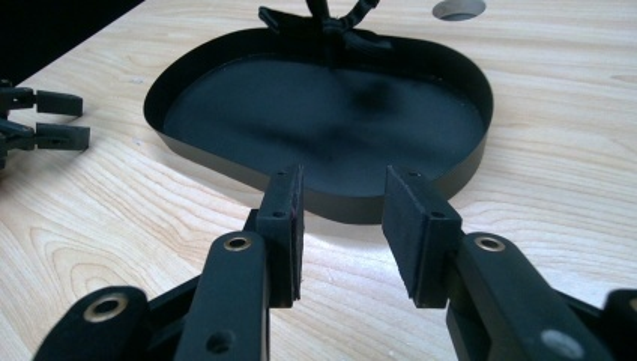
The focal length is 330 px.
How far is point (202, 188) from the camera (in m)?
0.25
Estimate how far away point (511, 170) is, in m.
0.20
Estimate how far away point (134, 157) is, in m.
0.30
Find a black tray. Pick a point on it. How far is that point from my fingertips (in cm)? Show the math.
Where the fingertips would meet: at (343, 199), depth ≈ 11.2 cm
Black tray: at (256, 110), depth ≈ 29.0 cm
Ahead = object depth − fingertip depth = 29.0 − 11.2 = 17.8 cm
Right of the fingertips ≈ -6.4 cm
Down from the fingertips ≈ -6.8 cm
Distance = √(ahead² + right² + down²) = √(17.8² + (-6.4)² + (-6.8)²) = 20.1 cm
